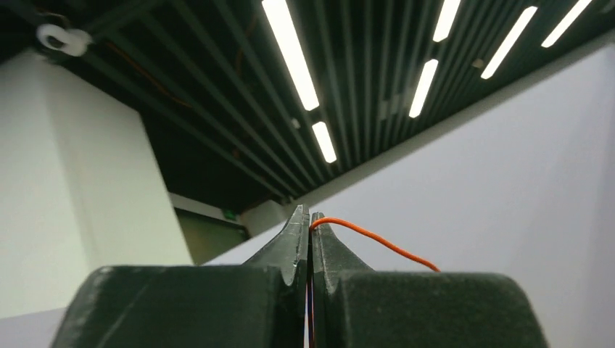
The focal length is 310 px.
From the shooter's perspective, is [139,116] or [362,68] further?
[362,68]

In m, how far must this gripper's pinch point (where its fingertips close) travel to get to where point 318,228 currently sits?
0.032

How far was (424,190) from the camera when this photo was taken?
0.693 meters

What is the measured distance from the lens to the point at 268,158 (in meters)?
3.094

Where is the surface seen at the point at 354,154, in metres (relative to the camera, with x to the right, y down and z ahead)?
(0.516, -0.290, 3.933)

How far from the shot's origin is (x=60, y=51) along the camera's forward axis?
1121 millimetres

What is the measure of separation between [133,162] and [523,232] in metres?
1.525

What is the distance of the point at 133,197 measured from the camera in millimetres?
1307

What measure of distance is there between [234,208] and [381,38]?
8.152ft

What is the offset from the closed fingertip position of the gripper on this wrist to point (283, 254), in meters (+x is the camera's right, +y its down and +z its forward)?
(-0.008, 0.004, -0.059)

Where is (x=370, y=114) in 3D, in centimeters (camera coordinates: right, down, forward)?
(59.3, -65.4, 324.9)

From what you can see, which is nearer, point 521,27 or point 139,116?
point 139,116

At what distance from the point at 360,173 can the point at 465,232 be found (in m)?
3.580

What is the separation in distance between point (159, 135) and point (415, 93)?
245.8cm

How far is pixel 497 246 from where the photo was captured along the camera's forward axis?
64.3 cm

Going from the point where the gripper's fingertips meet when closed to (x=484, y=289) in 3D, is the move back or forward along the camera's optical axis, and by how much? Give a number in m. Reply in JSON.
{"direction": "back", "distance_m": 0.116}

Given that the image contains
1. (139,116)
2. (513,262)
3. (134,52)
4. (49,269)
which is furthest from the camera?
(139,116)

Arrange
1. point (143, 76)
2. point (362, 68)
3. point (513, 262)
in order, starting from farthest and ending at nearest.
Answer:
point (362, 68) > point (143, 76) > point (513, 262)

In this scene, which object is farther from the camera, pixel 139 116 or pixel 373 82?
pixel 373 82

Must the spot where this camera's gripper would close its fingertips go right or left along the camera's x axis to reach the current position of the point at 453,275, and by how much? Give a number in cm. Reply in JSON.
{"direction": "right", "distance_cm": 1.6}

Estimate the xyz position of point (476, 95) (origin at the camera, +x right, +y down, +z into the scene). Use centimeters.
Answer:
(201.0, -100.9, 383.2)

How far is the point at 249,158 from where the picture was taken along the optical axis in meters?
2.936

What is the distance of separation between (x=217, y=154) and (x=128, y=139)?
1082mm

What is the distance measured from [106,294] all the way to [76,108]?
1571 millimetres

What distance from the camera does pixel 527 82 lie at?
3881 mm

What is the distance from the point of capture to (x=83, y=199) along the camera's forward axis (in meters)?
1.035

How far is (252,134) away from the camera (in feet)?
8.292
